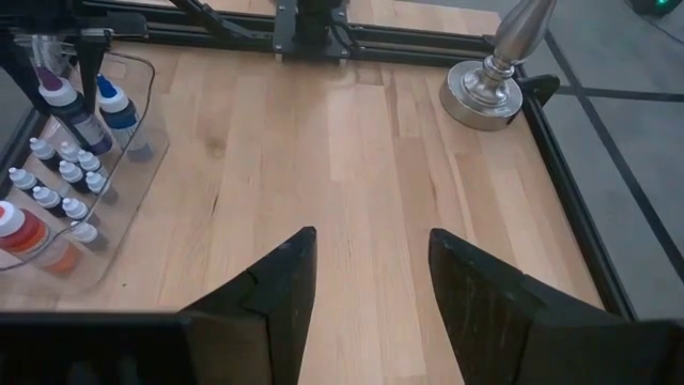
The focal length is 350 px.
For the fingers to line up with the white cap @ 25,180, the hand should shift 33.8 centimeters left.
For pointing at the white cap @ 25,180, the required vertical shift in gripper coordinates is down.
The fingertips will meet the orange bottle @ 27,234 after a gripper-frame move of 28.3 centimeters left, 8.5 centimeters down and 17.0 centimeters forward.
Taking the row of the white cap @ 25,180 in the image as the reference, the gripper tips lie below it.
